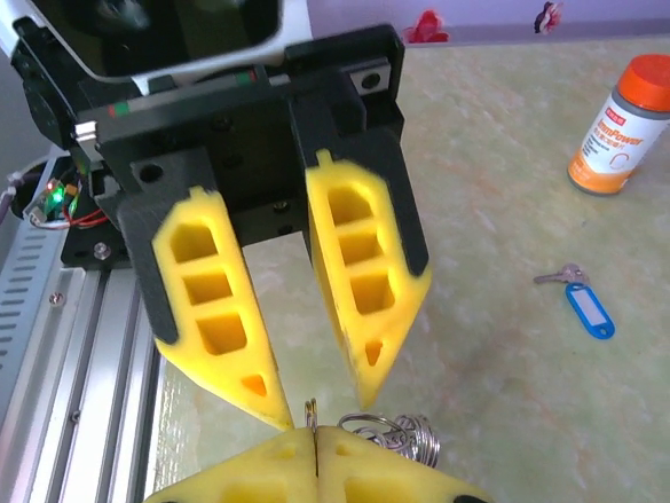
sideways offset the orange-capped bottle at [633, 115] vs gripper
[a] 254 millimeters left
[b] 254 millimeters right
b

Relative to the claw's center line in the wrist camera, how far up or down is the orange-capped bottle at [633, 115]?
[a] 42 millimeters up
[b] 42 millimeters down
a

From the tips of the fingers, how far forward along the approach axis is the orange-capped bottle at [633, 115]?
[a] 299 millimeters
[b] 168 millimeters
a

